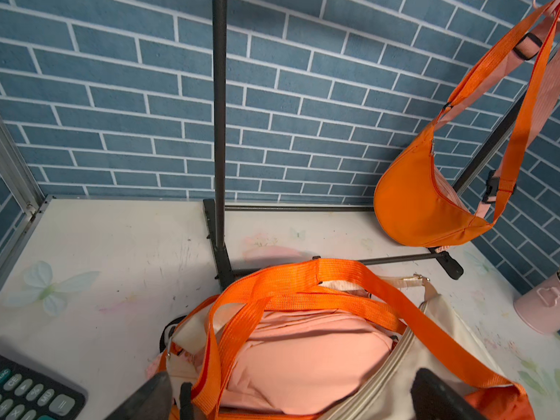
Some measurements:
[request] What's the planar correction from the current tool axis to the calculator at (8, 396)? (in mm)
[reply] You'd move 331 millimeters to the left and 197 millimeters down.
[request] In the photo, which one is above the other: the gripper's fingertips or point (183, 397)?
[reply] The gripper's fingertips appear above point (183, 397) in the photo.
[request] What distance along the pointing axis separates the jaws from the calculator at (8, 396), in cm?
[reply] Approximately 11.1 centimeters.
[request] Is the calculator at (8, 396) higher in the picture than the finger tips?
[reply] No.
